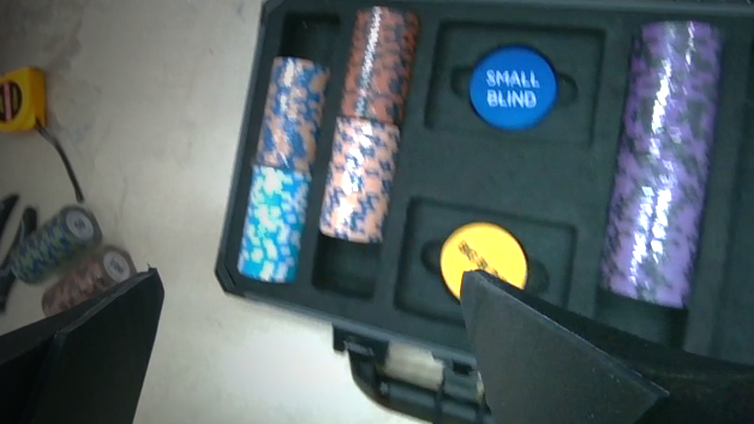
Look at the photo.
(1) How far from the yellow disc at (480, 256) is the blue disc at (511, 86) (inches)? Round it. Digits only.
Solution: 4
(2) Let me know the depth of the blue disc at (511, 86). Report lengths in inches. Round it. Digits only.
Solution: 12
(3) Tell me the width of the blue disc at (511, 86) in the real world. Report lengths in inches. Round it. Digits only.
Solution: 2
